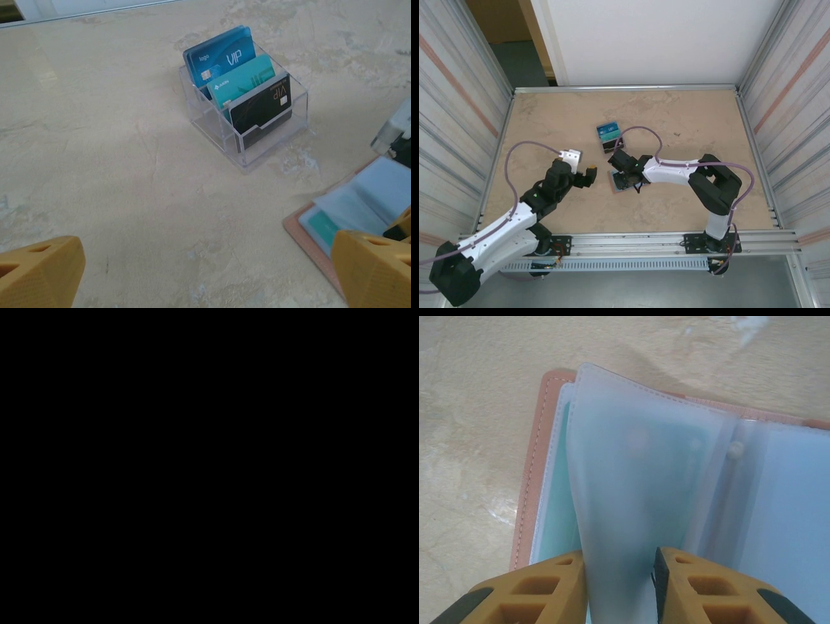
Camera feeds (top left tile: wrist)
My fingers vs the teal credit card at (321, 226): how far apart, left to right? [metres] right: 0.106 m
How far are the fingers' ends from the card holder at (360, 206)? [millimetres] around 210 mm
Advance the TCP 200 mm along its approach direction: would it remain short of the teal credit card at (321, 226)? no
